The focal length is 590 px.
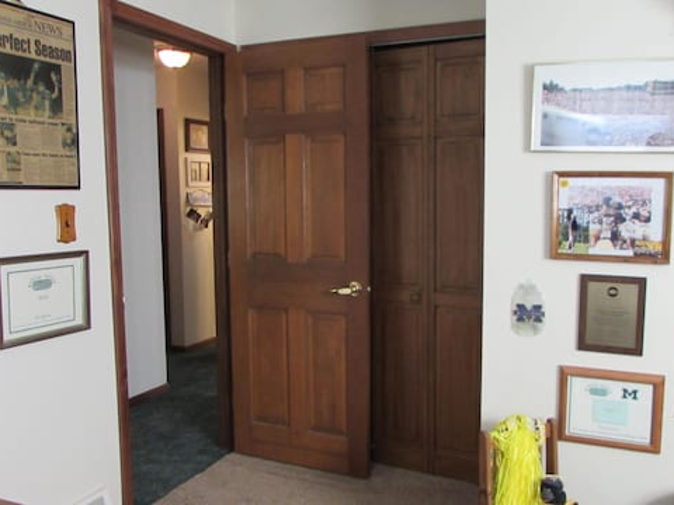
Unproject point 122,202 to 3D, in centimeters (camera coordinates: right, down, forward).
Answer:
(-141, -33, 398)

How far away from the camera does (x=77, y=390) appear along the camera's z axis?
7.65 feet

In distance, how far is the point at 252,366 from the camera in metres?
3.25

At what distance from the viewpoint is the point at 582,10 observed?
178cm

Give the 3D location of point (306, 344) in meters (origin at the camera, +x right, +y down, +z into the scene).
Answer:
(-0.16, 0.48, 3.09)

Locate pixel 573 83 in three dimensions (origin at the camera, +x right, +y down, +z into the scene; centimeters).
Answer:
(74, -53, 179)

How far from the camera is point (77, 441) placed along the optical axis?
2.34 m

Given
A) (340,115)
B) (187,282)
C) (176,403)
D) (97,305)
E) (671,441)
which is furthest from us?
(187,282)

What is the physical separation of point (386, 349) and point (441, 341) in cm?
31

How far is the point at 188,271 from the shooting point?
17.3ft

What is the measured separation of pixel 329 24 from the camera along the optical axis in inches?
117

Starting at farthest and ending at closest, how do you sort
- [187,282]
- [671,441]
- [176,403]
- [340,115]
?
[187,282], [176,403], [340,115], [671,441]

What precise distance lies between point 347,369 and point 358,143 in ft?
3.73

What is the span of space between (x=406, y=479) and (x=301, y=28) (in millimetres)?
2369

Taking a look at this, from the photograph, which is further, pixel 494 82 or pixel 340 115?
pixel 340 115

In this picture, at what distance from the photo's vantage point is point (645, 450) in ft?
5.93

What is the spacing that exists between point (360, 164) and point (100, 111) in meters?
1.16

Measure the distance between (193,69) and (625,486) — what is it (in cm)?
479

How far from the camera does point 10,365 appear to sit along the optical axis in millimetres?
2082

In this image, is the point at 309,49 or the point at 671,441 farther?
the point at 309,49

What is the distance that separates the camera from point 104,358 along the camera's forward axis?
8.00ft

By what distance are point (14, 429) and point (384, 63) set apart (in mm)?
2240

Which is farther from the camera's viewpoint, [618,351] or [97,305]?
[97,305]
